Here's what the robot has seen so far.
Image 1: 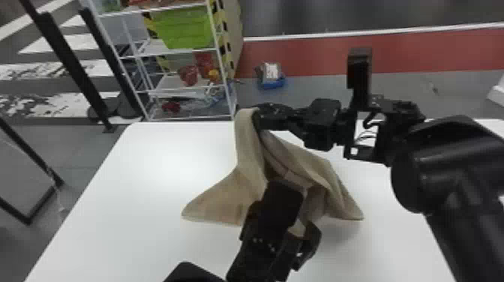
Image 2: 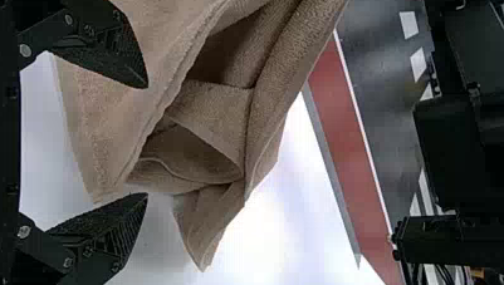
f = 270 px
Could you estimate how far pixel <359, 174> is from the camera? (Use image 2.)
2.84 meters.
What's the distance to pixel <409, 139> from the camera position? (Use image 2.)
4.64 meters.
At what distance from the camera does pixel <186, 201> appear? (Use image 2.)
0.32 meters.
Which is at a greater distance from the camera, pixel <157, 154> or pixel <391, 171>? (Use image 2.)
Pixel <391, 171>.
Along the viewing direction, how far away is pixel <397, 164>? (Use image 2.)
3.92 meters.
